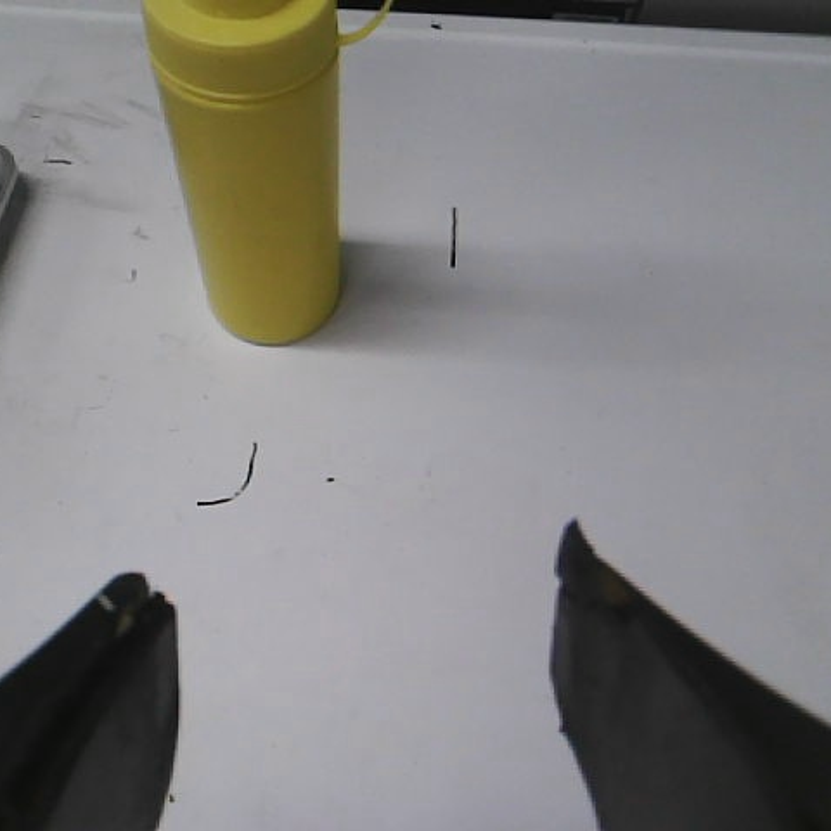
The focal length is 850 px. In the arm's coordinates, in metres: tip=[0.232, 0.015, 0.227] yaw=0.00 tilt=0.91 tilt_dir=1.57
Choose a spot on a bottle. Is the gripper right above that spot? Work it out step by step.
Bottle: pixel (246, 68)
Spot straight below the gripper: (366, 806)
Offset right in the image ≈ -0.031 m
Offset up in the image ≈ 0.184 m
Image right, in the arm's axes = (cos(yaw), sin(yaw)) = (cos(0.00), sin(0.00)) = (1.000, 0.000)
Image up, in the arm's axes = (-sin(yaw), cos(yaw)) = (0.000, 1.000)
Move = offset right * image right + offset up * image up = -0.031 * (1.000, 0.000) + 0.184 * (0.000, 1.000) = (-0.031, 0.184) m
Target = tip + move = (0.232, 0.015) + (-0.031, 0.184) = (0.201, 0.199) m
Length of the move = sqrt((-0.031)^2 + 0.184^2) = 0.187 m
Lined up (within 0.02 m)? 0.187 >= 0.02, so no
